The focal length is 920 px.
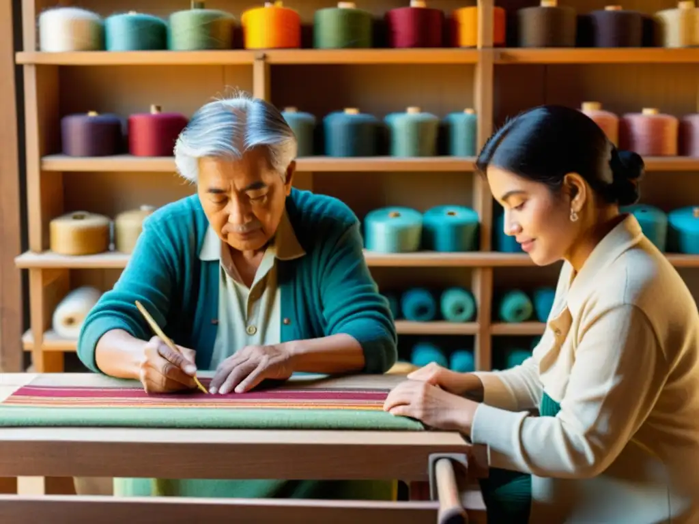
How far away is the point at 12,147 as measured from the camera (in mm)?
3748

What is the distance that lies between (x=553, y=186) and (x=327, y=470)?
57 cm

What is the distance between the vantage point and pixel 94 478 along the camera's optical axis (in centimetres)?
229

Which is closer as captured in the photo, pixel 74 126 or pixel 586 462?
pixel 586 462

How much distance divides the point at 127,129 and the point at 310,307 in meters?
2.28

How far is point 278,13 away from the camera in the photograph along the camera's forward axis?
142 inches

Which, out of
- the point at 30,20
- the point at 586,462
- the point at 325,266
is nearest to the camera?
the point at 586,462

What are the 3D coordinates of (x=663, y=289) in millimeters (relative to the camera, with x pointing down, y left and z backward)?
(43, -484, -1417)

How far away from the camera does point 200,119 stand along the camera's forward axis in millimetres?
1811

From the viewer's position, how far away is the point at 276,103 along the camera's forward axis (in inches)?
159

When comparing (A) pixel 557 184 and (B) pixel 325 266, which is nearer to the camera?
(A) pixel 557 184

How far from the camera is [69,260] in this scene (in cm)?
369

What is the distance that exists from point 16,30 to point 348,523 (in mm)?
3347

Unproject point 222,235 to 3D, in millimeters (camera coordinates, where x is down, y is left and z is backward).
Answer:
(-54, 255, -1851)

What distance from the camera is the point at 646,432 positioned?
1462 mm

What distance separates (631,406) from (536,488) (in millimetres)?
236

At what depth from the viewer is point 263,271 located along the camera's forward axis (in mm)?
1924

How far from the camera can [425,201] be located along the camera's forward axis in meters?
4.11

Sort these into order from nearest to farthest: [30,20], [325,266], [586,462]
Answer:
[586,462] → [325,266] → [30,20]

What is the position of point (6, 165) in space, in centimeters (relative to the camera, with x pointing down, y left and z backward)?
(-40, 140, -376)

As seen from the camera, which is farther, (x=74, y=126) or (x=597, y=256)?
(x=74, y=126)

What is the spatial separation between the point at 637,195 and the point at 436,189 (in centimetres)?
256

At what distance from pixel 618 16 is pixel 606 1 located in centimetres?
36
